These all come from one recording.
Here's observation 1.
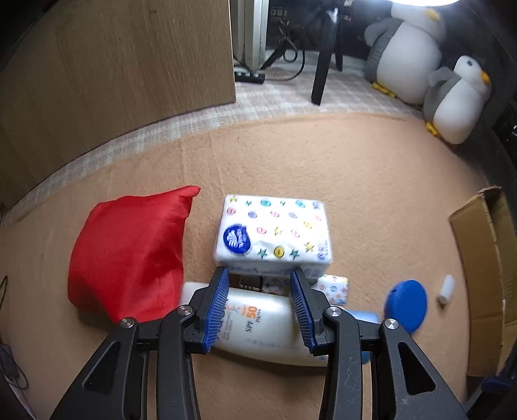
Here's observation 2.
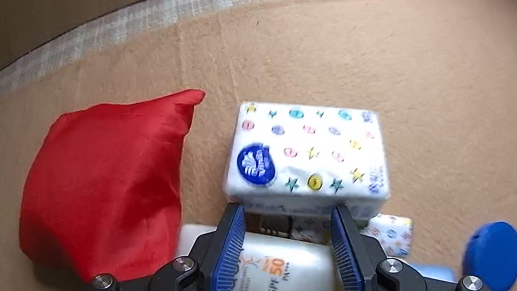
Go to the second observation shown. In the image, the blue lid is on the right.
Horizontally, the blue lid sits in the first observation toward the right.
